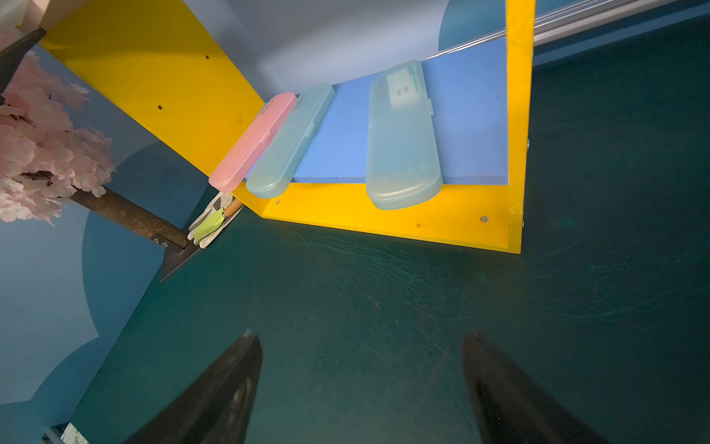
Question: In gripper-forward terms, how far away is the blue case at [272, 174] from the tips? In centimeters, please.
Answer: 27 centimeters

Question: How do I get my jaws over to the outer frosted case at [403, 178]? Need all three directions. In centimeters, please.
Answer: Right: 4 centimeters / up: 0 centimeters / forward: 17 centimeters

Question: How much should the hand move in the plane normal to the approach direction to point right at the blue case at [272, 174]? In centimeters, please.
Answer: Left: 13 centimeters / down: 3 centimeters

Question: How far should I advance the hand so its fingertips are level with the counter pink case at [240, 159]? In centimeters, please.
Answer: 35 centimeters

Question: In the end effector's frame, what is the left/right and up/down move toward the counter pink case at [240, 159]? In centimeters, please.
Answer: Left: 20 centimeters / down: 3 centimeters

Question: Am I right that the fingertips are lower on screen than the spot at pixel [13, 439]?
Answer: No

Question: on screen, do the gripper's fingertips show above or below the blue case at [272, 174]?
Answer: Below

